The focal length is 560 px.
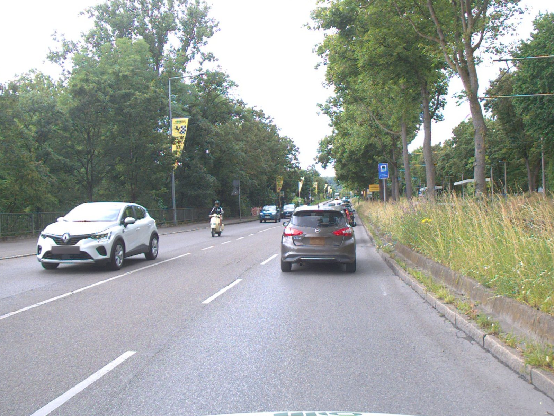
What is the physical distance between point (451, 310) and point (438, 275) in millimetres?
2661

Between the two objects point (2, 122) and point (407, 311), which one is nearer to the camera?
point (407, 311)

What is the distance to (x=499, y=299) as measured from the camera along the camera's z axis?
7.11m

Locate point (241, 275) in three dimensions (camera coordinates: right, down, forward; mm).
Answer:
(-781, 1416, 12325)

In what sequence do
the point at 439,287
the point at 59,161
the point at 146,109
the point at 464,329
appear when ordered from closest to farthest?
the point at 464,329, the point at 439,287, the point at 59,161, the point at 146,109

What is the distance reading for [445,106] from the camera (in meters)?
22.7

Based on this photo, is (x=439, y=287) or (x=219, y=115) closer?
(x=439, y=287)

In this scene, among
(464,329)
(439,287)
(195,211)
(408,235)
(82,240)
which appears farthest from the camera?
(195,211)

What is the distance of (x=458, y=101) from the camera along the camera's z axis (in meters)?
14.1

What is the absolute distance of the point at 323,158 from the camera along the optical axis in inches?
2404

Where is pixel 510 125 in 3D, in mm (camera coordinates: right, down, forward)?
(21408, -7225, 50876)

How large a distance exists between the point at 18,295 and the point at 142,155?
30.7 metres

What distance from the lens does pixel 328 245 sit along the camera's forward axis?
1240 centimetres

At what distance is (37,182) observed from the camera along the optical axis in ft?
105

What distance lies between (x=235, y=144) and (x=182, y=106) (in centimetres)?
629

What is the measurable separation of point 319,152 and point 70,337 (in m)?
57.0

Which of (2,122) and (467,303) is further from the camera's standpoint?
(2,122)

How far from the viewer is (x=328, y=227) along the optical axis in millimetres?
12510

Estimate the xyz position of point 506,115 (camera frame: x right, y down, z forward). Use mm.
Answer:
(20752, -7973, 50204)

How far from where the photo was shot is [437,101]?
74.3 ft

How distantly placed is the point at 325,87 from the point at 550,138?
721 inches

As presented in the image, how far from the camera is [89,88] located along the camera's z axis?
35579mm

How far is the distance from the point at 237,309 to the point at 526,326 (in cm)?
408
